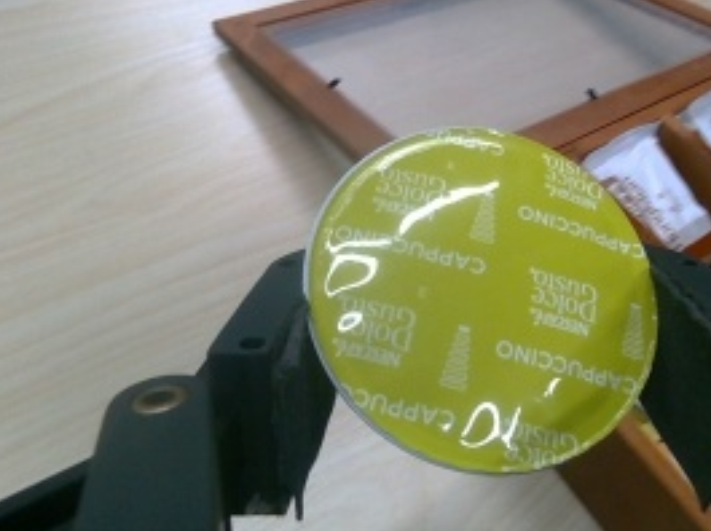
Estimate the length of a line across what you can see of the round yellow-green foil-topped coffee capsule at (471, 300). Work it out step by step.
Physical size ≈ 5.3 cm
Opposite edges: (309, 300), (653, 300)
Apparent size = 653 − 309 = 344 px
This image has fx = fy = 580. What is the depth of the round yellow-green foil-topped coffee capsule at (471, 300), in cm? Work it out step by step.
Distance from the camera = focal length × physical size ÷ apparent size = 580 × 5.3 ÷ 344 = 8.9 cm
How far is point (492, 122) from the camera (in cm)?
31.1
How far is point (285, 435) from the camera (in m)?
0.073
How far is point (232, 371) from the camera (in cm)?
7.0
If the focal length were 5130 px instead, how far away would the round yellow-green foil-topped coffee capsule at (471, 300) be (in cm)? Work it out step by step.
Distance from the camera = focal length × physical size ÷ apparent size = 5130 × 5.3 ÷ 344 = 79.0 cm
